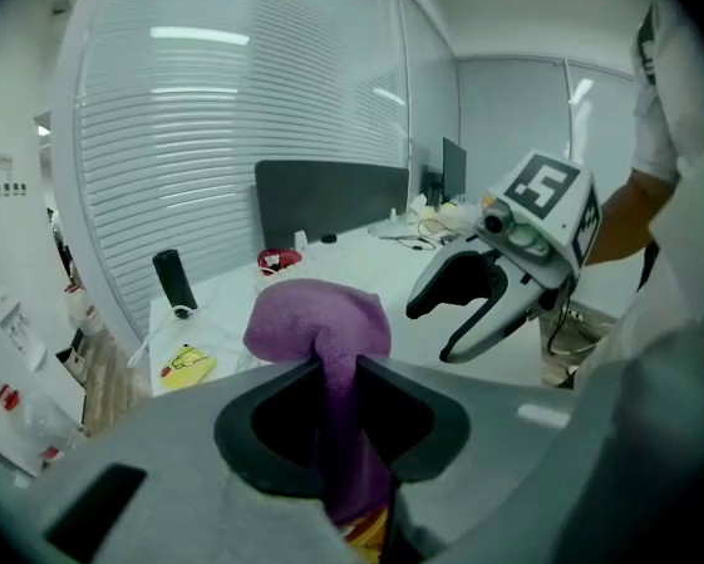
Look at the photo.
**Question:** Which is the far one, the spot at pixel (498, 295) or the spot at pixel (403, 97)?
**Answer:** the spot at pixel (403, 97)

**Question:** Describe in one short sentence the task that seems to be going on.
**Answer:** A soft purple item is being held up over a white table with a gripper.

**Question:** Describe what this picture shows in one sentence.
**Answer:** A gripper holds a soft purple item above a white table in an office, with a second gripper bearing black-and-white markers and part of a person on the right.

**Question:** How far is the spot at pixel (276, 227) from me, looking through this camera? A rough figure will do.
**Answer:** about 45 cm

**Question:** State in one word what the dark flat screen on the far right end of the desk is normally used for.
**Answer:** Display

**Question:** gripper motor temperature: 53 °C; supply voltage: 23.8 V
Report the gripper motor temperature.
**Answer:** 53 °C

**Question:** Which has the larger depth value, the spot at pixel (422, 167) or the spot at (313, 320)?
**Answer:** the spot at pixel (422, 167)

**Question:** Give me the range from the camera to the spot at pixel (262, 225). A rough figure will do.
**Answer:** about 42 cm

